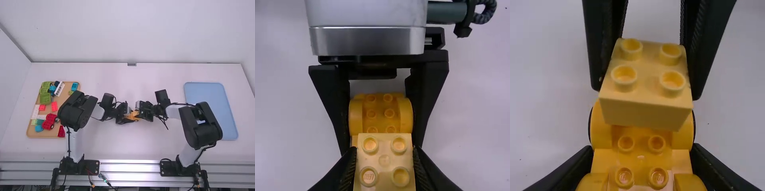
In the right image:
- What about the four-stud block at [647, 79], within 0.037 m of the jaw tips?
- no
